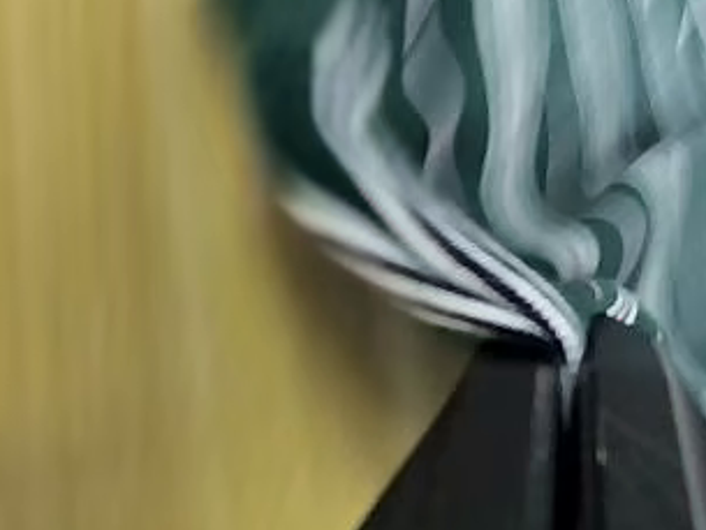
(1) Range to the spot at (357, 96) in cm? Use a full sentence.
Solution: Along the camera's viewing axis, the spot at (357, 96) is 13.4 cm out.
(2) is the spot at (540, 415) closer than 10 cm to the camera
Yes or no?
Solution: yes
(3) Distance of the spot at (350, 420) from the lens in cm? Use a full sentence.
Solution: As far as I can tell, the spot at (350, 420) is 13.2 cm from the camera.
